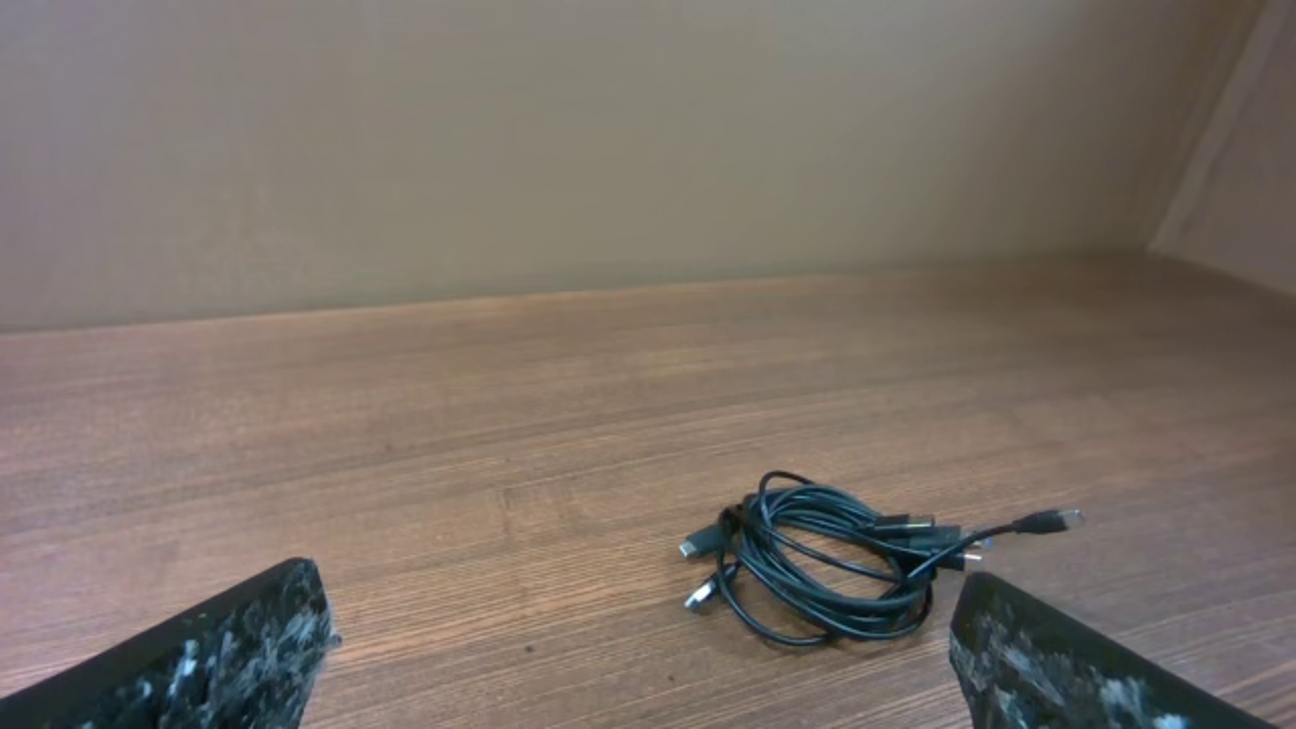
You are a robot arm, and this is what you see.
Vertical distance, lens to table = 25.1 centimeters
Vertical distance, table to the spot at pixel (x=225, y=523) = 0.0 centimeters
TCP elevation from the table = 17.6 centimeters
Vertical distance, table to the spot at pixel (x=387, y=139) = 14.1 centimeters
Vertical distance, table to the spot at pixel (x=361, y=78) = 18.7 centimeters
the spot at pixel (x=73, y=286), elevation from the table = 3.0 centimeters
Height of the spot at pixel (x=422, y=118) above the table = 15.7 centimeters
